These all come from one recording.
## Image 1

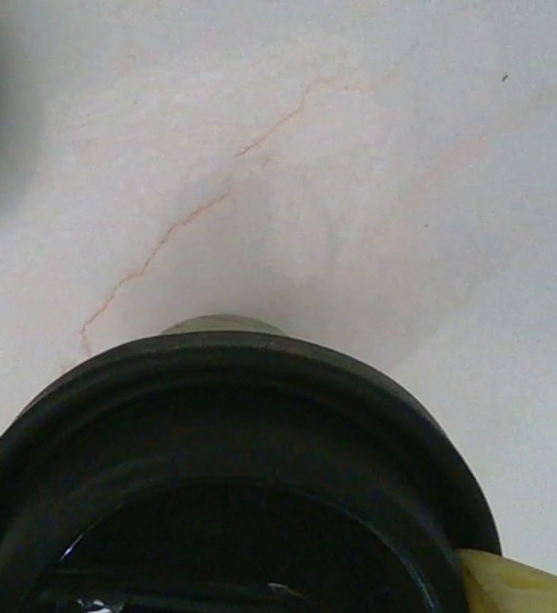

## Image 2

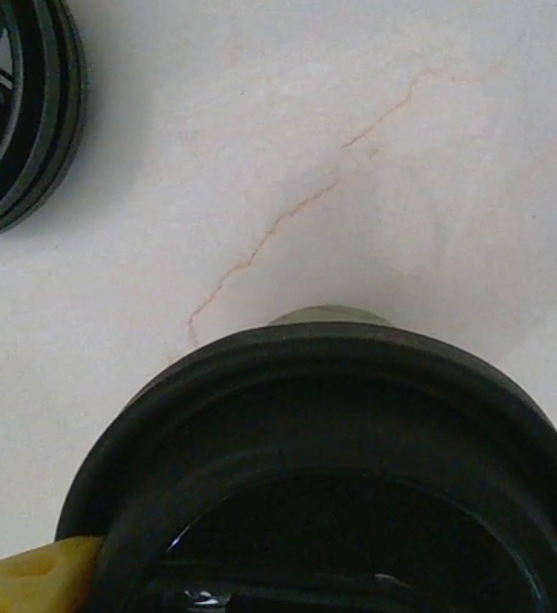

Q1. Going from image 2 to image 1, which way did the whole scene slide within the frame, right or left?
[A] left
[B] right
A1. A

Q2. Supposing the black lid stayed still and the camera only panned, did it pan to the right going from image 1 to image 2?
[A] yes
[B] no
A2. B

